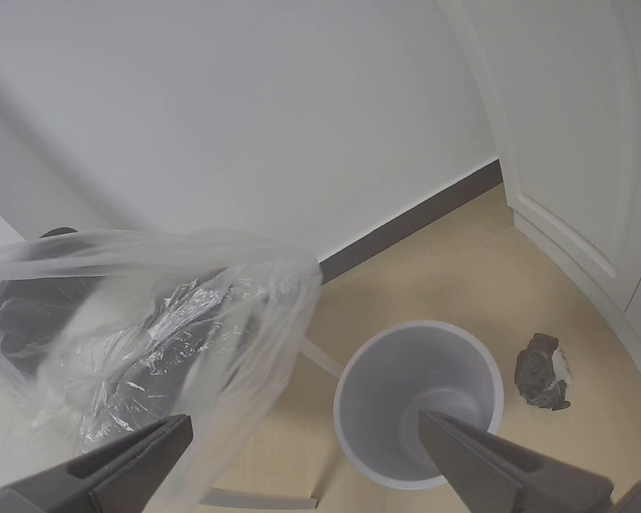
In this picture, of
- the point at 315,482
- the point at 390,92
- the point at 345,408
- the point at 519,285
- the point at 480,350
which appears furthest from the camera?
the point at 390,92

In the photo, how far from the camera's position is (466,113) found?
0.628m

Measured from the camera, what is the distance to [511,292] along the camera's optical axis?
50.3cm

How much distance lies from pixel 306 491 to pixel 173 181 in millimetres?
921

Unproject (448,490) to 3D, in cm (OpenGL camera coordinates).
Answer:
(24.6, -41.1, -29.6)

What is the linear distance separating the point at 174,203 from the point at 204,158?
0.183 m

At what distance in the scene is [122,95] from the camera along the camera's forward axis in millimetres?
496

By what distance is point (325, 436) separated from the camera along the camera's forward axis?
509 millimetres

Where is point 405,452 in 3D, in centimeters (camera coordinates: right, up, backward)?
(17.8, -37.9, -38.0)

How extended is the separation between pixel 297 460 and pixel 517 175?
86.3 cm

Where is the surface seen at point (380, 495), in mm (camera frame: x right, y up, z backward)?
(132, -470, -347)

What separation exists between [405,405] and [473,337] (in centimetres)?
26.2

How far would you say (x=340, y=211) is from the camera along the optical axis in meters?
0.784

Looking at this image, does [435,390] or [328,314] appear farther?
[328,314]

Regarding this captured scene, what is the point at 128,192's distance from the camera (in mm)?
655

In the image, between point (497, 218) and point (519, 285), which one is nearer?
point (519, 285)

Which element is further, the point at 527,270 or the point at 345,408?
the point at 527,270

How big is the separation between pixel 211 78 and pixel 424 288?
796 mm

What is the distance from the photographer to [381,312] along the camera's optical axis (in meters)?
0.698

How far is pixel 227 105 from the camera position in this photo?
22.61 inches

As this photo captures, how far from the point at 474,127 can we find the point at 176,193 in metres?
0.931

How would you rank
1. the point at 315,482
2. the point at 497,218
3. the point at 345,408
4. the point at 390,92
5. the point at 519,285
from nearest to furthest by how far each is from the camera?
the point at 345,408 < the point at 315,482 < the point at 519,285 < the point at 390,92 < the point at 497,218

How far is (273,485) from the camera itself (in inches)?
18.23
